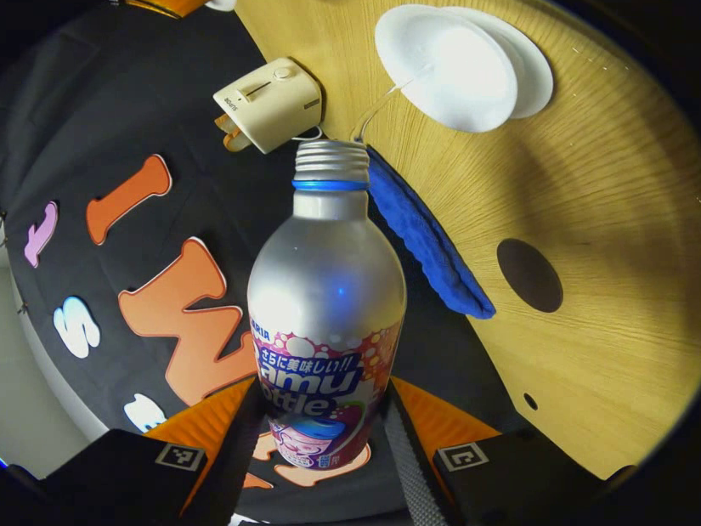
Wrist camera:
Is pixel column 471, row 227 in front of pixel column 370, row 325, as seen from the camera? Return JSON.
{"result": false}
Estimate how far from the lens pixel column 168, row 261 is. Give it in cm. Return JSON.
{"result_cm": 51.7}
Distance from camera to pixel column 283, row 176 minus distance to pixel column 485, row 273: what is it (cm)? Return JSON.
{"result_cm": 21.5}
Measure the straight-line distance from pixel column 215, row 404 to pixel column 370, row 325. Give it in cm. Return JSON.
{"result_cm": 8.3}
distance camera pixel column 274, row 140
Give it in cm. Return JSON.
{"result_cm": 47.1}
